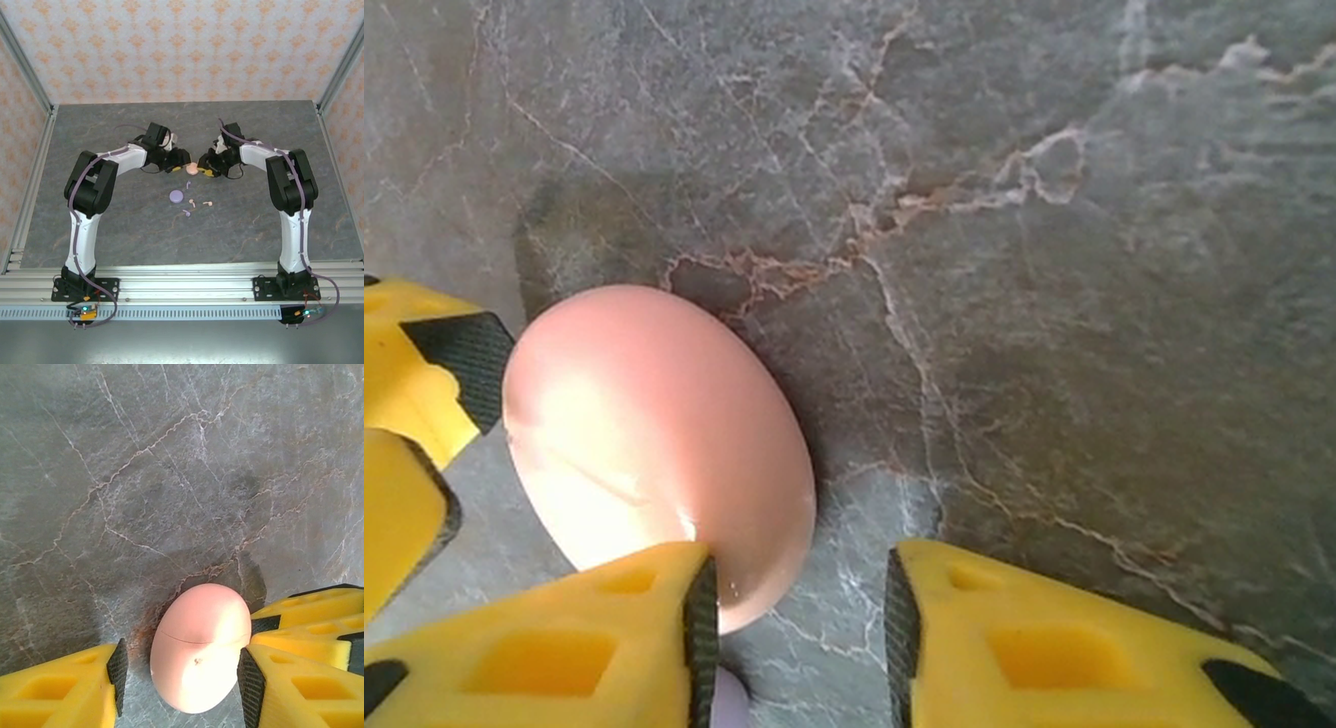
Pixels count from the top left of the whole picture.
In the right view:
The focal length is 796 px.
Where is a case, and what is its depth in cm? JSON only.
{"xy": [659, 444], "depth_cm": 9.4}
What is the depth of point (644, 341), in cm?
9.9
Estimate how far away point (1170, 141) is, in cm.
6.0
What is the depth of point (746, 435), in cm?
9.5
